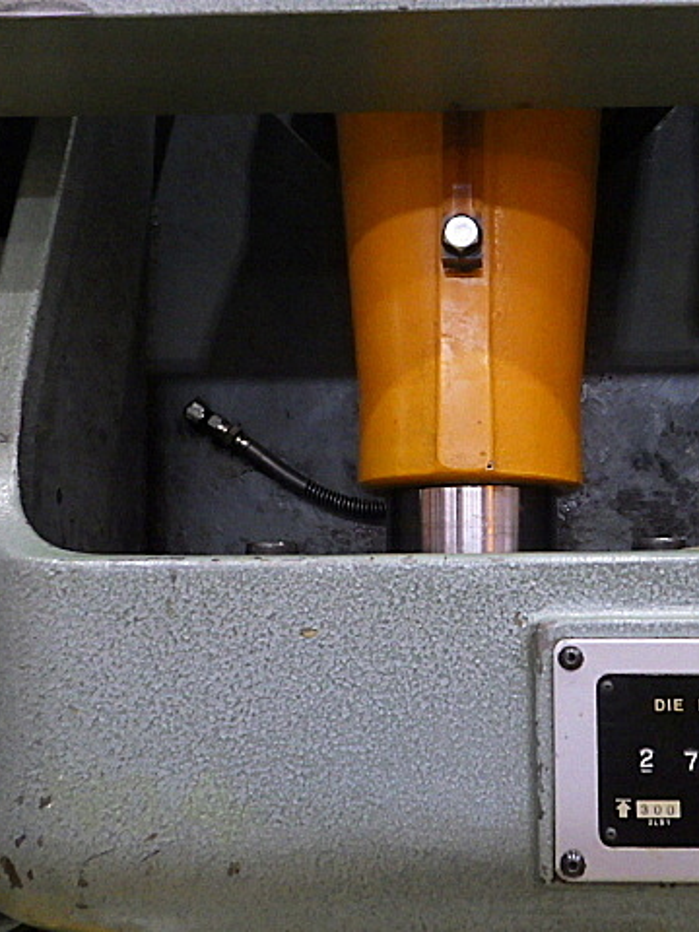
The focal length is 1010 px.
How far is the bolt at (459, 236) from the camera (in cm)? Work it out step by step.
Opposite edges: (461, 213), (461, 259)
Actual size ≈ 2.4 cm
Apparent size = 259 − 213 = 46 px
Depth = focal length × actual size ÷ apparent size = 1010 × 2.4 ÷ 46 = 52.7 cm
